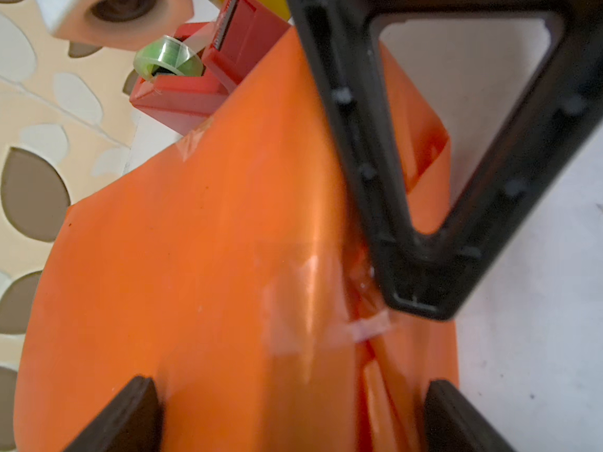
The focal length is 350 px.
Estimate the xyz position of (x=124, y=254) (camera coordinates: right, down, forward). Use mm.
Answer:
(-77, 11, 152)

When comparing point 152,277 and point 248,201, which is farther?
point 152,277

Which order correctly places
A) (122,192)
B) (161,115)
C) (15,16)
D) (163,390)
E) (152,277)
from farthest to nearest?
(15,16)
(161,115)
(122,192)
(152,277)
(163,390)

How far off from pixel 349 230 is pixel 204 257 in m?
0.047

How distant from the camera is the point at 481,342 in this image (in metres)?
0.118

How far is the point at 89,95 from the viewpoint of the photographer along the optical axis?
0.499 m

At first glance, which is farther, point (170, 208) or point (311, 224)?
point (170, 208)

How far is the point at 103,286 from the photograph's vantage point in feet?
0.515

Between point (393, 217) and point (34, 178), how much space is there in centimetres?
51.1

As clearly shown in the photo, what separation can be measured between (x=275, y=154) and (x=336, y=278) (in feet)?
0.119

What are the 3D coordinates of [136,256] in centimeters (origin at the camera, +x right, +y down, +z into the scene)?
(-6.7, 1.1, 14.2)

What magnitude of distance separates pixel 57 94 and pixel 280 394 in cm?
55.7

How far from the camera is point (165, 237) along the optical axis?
12.8cm

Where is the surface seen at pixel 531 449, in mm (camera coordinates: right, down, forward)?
(64, 58, 102)

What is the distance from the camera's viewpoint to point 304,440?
2.65 inches

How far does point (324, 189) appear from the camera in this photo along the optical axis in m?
0.078

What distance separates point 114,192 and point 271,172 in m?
0.142

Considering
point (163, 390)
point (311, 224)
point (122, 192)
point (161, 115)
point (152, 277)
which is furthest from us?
point (161, 115)

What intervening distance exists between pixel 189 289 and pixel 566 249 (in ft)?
0.375

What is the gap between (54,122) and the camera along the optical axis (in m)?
0.460

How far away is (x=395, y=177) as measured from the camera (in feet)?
0.241

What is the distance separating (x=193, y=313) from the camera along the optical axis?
3.82 inches

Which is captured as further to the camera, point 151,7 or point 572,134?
point 151,7
